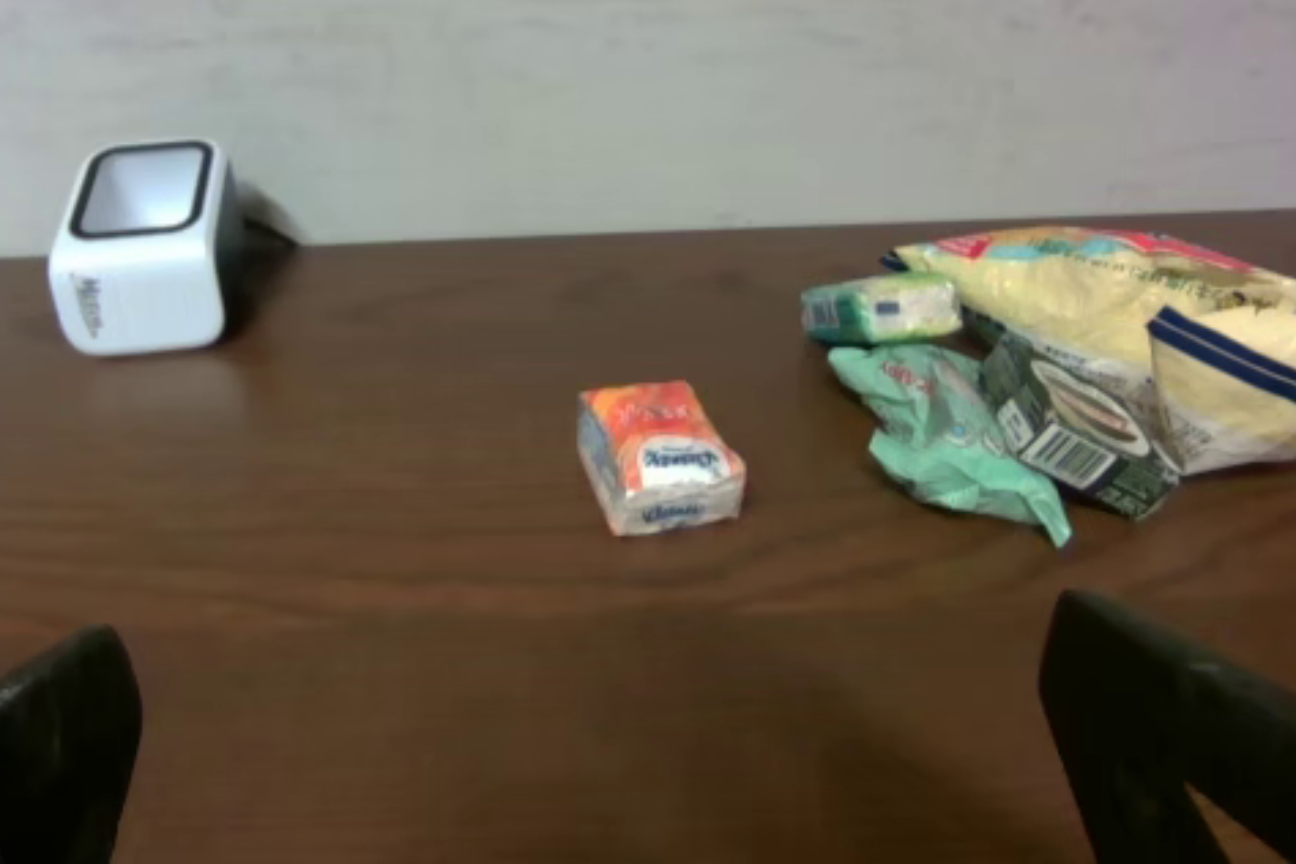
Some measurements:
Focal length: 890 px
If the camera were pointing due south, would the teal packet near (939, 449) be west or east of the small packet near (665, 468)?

West.

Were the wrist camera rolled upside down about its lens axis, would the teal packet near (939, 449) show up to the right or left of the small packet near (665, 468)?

Left.

